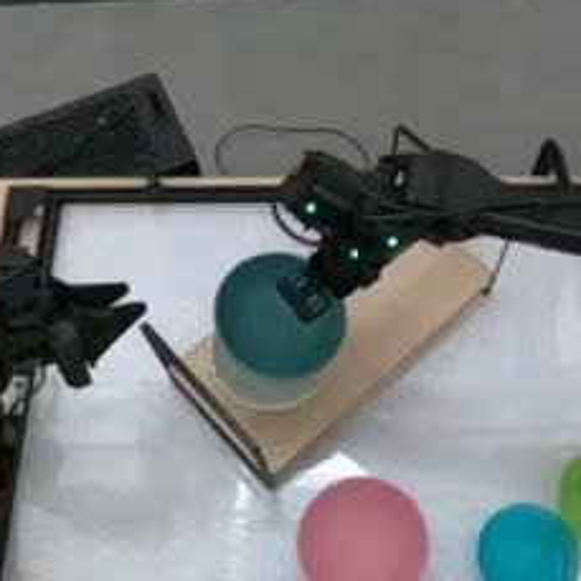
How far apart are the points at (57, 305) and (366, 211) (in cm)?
32.3
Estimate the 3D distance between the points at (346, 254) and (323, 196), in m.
0.102
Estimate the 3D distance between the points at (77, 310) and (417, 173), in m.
0.324
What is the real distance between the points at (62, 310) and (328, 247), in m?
0.276
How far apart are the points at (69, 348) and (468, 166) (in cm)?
37.8
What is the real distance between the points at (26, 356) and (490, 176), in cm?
45.0
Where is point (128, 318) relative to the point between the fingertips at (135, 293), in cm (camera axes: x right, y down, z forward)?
0.1, 2.5, -3.4
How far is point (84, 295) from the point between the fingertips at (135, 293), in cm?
5.2
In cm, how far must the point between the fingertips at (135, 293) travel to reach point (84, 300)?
5.3
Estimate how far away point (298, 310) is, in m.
0.825
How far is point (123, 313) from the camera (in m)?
0.762
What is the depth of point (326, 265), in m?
0.854
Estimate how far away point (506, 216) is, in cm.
69.8
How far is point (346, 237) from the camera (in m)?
0.823
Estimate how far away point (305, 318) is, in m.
0.822
